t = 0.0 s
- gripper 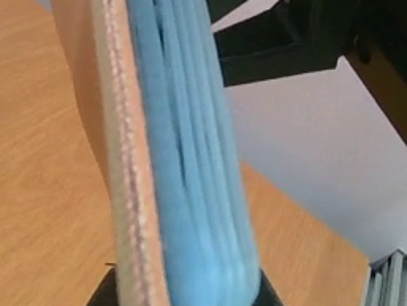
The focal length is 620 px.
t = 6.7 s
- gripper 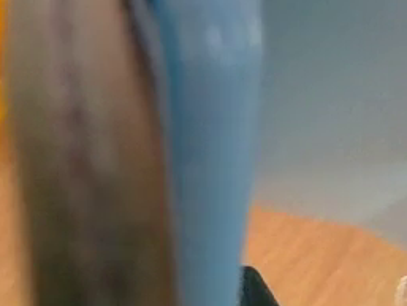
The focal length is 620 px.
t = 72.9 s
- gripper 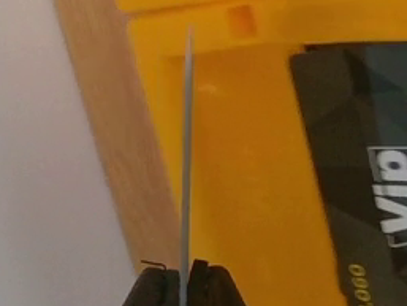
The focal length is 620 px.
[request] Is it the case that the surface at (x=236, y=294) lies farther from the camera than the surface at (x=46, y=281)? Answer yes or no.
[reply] No
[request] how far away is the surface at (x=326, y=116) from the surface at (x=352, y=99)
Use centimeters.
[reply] 1.0 centimeters
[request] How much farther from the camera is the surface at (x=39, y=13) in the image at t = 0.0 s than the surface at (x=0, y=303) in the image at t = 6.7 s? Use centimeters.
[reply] 40.5 centimeters
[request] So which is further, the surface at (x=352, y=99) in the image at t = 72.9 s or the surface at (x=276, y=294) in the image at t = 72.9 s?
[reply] The surface at (x=276, y=294) in the image at t = 72.9 s
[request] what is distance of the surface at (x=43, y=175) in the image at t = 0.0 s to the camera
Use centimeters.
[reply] 58.7 centimeters
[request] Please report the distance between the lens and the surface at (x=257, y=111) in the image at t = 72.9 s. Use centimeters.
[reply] 17.9 centimeters
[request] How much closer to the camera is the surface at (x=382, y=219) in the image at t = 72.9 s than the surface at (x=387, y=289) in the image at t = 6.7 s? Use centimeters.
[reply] 29.7 centimeters
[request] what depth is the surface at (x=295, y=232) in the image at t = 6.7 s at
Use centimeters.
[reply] 48.6 centimeters
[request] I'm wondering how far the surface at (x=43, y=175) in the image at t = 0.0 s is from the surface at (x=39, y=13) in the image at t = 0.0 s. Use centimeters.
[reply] 30.1 centimeters
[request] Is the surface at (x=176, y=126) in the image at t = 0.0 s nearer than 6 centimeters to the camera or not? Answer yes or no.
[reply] No
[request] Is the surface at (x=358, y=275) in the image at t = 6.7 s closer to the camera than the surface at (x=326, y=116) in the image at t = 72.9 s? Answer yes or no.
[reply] No
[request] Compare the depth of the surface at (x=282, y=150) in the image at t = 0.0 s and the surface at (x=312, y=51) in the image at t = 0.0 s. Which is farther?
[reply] The surface at (x=282, y=150) in the image at t = 0.0 s
